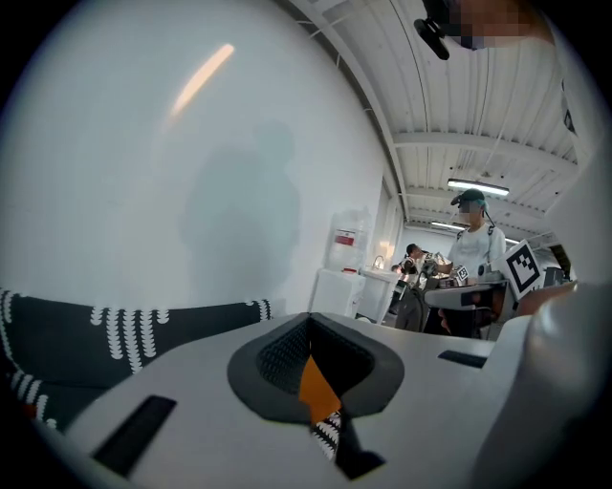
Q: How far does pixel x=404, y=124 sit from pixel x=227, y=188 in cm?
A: 237 cm
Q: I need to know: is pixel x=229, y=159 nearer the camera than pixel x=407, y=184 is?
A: yes
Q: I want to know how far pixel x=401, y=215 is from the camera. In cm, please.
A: 428 cm
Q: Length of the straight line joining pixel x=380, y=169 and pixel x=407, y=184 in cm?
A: 180 cm
